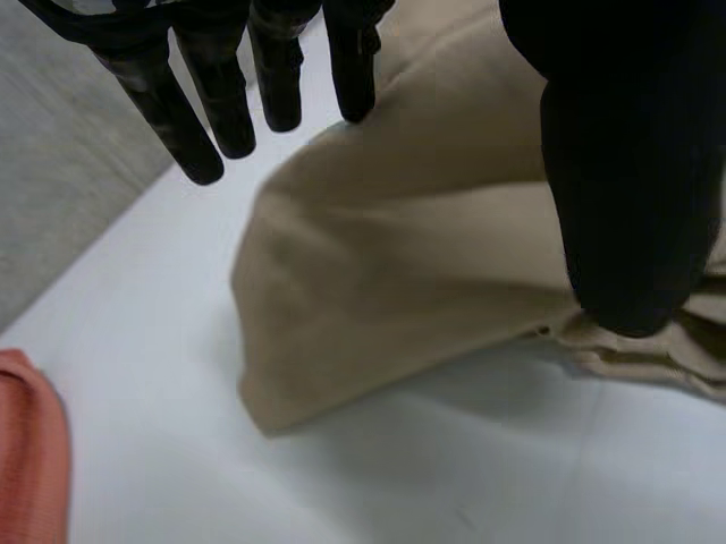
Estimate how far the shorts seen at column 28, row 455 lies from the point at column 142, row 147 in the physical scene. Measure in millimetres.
398
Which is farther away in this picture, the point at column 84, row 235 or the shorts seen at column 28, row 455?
point at column 84, row 235
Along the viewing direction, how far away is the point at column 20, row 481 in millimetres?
226
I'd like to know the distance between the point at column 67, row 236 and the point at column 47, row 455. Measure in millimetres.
333
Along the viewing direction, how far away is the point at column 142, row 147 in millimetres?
534
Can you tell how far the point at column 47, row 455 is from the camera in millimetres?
235
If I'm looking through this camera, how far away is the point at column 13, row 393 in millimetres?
274
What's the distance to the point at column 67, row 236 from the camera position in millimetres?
491
